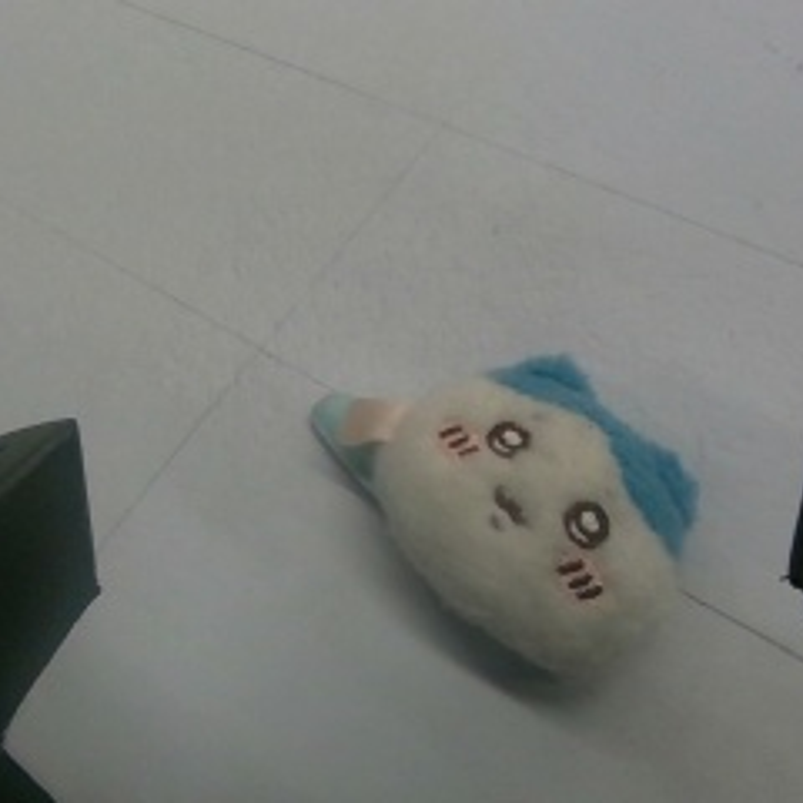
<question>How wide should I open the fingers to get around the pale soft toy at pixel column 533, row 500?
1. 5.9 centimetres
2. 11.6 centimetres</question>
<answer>1</answer>
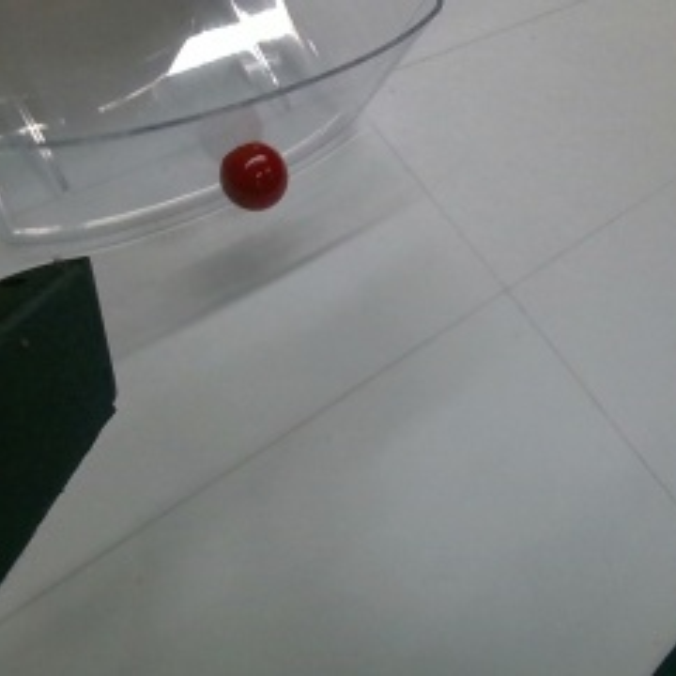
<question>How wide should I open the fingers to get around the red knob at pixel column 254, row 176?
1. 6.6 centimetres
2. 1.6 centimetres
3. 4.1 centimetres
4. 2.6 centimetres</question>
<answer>2</answer>
